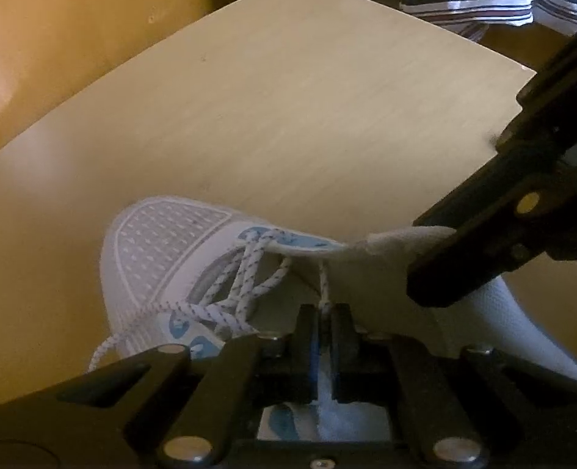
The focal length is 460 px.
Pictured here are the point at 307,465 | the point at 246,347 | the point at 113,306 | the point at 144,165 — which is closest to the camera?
the point at 307,465

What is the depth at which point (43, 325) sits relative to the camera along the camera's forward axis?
0.27 metres

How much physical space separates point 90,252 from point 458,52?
1.105 ft

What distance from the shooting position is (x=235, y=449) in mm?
63

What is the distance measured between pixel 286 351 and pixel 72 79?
521 millimetres

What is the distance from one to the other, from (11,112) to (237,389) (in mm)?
482

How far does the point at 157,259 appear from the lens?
0.601 ft

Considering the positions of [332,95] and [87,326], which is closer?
[87,326]

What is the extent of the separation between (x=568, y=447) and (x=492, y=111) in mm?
311

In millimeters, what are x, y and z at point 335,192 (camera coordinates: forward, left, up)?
(293, -30, 27)

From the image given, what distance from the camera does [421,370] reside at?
0.274 feet

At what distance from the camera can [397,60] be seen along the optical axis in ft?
1.20

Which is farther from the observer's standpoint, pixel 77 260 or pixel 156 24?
pixel 156 24

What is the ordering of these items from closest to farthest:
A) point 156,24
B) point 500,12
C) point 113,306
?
point 113,306, point 500,12, point 156,24

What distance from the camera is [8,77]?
0.41 meters

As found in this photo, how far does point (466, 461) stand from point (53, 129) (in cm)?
43.1

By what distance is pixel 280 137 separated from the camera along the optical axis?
0.33 m

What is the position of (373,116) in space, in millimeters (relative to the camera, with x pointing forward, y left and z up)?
(328, -62, 87)

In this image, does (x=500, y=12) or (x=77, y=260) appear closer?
(x=77, y=260)

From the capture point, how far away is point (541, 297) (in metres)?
0.23

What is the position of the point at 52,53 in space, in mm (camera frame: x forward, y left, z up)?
(460, 280, 207)

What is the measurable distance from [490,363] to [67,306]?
10.38 inches

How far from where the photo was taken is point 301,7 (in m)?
0.44
